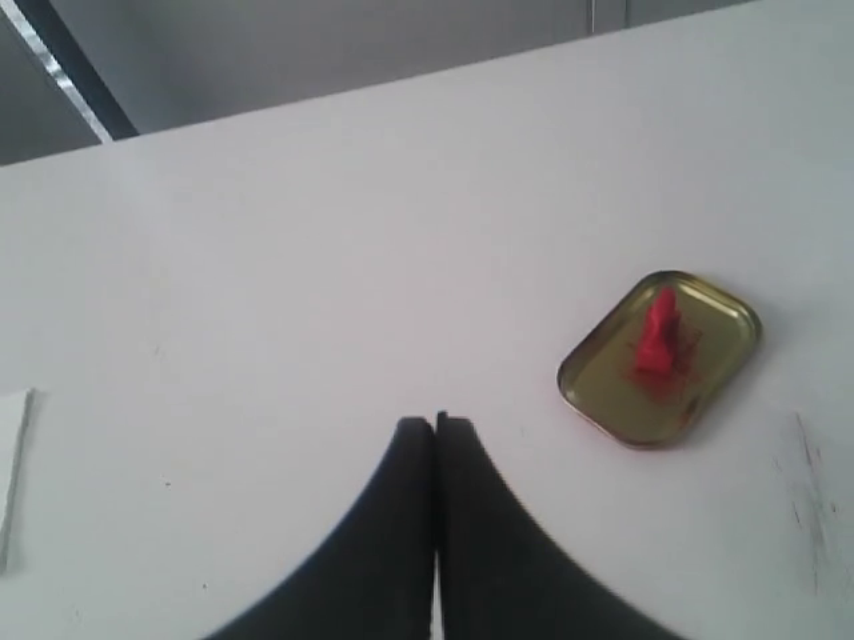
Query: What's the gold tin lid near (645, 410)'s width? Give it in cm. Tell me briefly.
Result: The breadth of the gold tin lid near (645, 410) is about 8.4cm.
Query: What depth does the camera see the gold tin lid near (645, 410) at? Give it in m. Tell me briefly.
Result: Measured from the camera, the gold tin lid near (645, 410) is 0.409m away.
